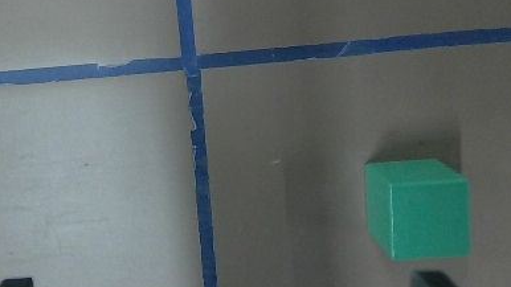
### Is a green block in the frame?
Yes

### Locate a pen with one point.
Not in the image

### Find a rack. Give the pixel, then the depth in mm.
Not visible

